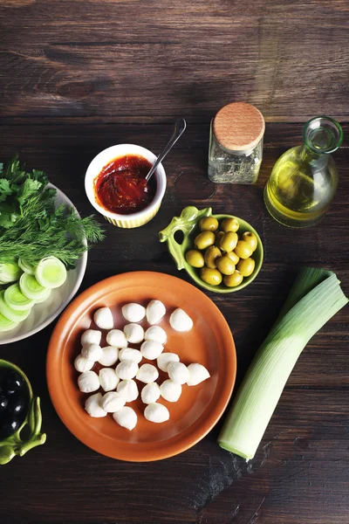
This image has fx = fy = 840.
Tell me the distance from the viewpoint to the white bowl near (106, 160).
about 90 centimeters
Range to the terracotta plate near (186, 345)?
about 92 centimeters
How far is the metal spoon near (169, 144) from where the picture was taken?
about 92 centimeters
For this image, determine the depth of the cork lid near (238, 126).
about 86 centimeters
